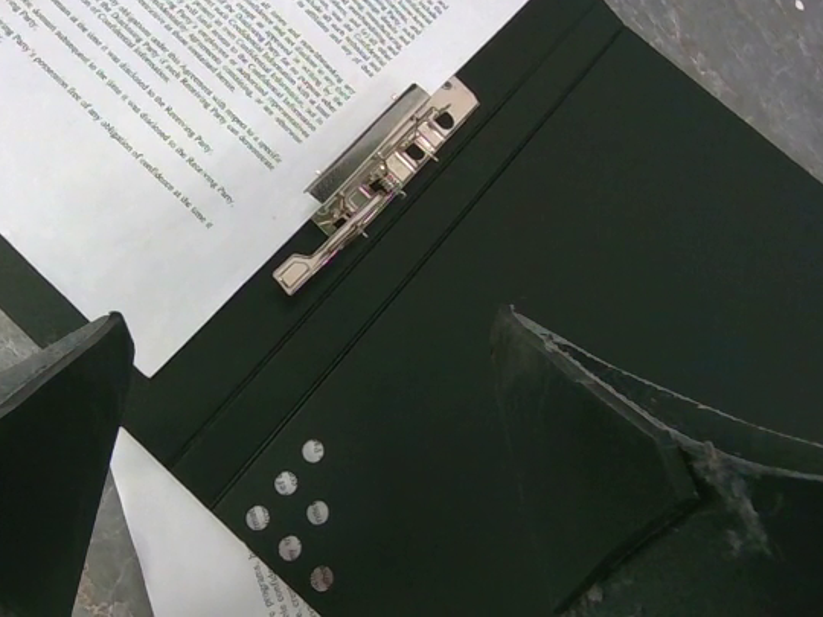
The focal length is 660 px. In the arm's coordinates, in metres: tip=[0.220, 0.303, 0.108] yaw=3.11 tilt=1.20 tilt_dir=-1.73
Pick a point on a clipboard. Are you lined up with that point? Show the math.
Clipboard: at (608, 214)
Spot straight below the gripper: (232, 372)
Error right in the image ≈ 0.171 m
Error up in the image ≈ 0.077 m
Image right, in the arm's axes = (cos(yaw), sin(yaw)) = (cos(3.11), sin(3.11)) = (-1.000, 0.032)
Image up, in the arm's axes = (-sin(yaw), cos(yaw)) = (-0.032, -1.000)
Move = error right · image right + error up · image up = 0.171 · (-1.000, 0.032) + 0.077 · (-0.032, -1.000) = (-0.173, -0.072) m
Target = tip + move = (0.220, 0.303) + (-0.173, -0.072) = (0.047, 0.231) m
Length of the move = √((-0.173)² + (-0.072)²) = 0.187 m
Lined up (within 0.02 m)? 0.187 ≥ 0.02, so no
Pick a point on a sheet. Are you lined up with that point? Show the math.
Sheet: at (128, 49)
Spot straight below the gripper: (232, 372)
Error right in the image ≈ -0.046 m
Error up in the image ≈ 0.125 m
Image right, in the arm's axes = (cos(yaw), sin(yaw)) = (cos(3.11), sin(3.11)) = (-1.000, 0.032)
Image up, in the arm's axes = (-sin(yaw), cos(yaw)) = (-0.032, -1.000)
Move = error right · image right + error up · image up = -0.046 · (-1.000, 0.032) + 0.125 · (-0.032, -1.000) = (0.042, -0.126) m
Target = tip + move = (0.220, 0.303) + (0.042, -0.126) = (0.262, 0.177) m
Length of the move = √(0.042² + (-0.126)²) = 0.133 m
Lined up (within 0.02 m)? 0.133 ≥ 0.02, so no
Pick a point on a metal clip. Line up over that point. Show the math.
Metal clip: at (361, 182)
Spot straight below the gripper: (232, 372)
Error right in the image ≈ 0.046 m
Error up in the image ≈ 0.074 m
Image right, in the arm's axes = (cos(yaw), sin(yaw)) = (cos(3.11), sin(3.11)) = (-1.000, 0.032)
Image up, in the arm's axes = (-sin(yaw), cos(yaw)) = (-0.032, -1.000)
Move = error right · image right + error up · image up = 0.046 · (-1.000, 0.032) + 0.074 · (-0.032, -1.000) = (-0.048, -0.073) m
Target = tip + move = (0.220, 0.303) + (-0.048, -0.073) = (0.172, 0.230) m
Length of the move = √((-0.048)² + (-0.073)²) = 0.087 m
Lined up to begin with (within 0.02 m)? 0.087 ≥ 0.02, so no
